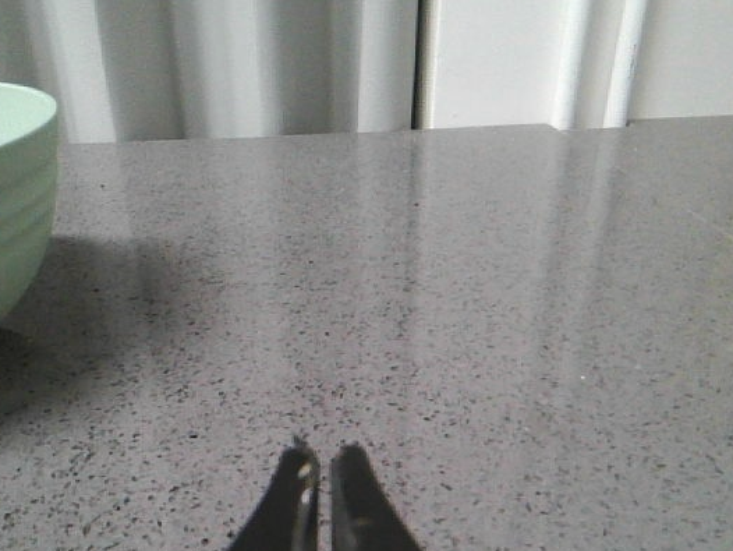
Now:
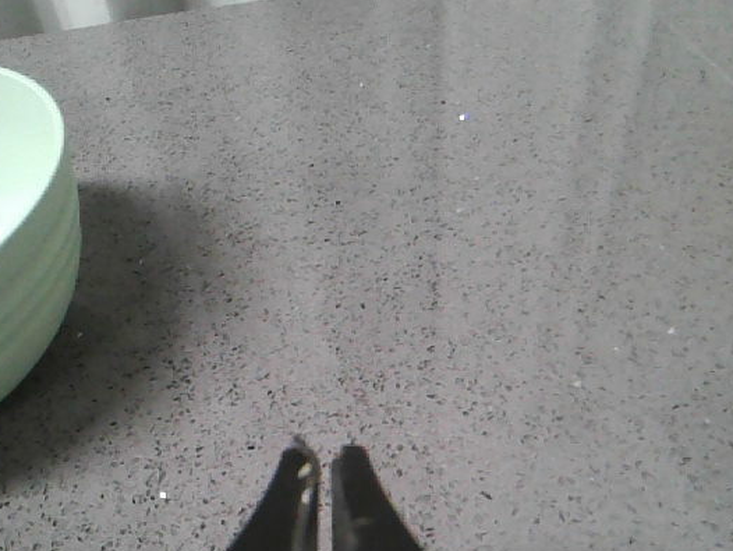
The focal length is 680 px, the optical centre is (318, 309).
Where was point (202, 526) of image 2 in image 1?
[126, 500]
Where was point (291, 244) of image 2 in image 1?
[261, 287]
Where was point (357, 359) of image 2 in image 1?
[317, 372]
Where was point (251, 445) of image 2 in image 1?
[194, 434]
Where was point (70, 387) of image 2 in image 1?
[8, 379]
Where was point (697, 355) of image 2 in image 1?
[665, 385]
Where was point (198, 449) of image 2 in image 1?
[135, 435]
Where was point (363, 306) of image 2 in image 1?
[327, 334]
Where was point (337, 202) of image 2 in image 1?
[310, 262]
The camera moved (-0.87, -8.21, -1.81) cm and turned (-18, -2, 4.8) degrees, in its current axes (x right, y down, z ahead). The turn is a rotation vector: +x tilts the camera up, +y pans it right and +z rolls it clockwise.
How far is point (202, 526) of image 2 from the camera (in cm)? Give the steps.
Same point in image 1: (126, 500)
Lens distortion: small
Corrected for the turn = (126, 500) rotated by (18, 2, -4.8) degrees = (166, 295)
Parallax in y = 295 - 526 = -231 px
Pixels from centre = 295 - 309 = -14 px
Depth = (focal length * move down - pixels from centre * move ahead) / parallax = (680 * (-8.21) - (-14) * (-1.81)) / (-231) = (-5582.8 - 25.34) / (-231) = -5608.14 / (-231) = 24.3 cm
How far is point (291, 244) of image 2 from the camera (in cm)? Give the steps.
Same point in image 1: (261, 287)
Lens distortion: small
Corrected for the turn = (261, 287) rotated by (18, 2, -4.8) degrees = (271, 68)
Parallax in y = 68 - 244 = -176 px
Pixels from centre = 68 - 309 = -241 px
Depth = (focal length * move down - pixels from centre * move ahead) / parallax = (680 * (-8.21) - (-241) * (-1.81)) / (-176) = (-5582.8 - 436.21) / (-176) = -6019.01 / (-176) = 34.2 cm
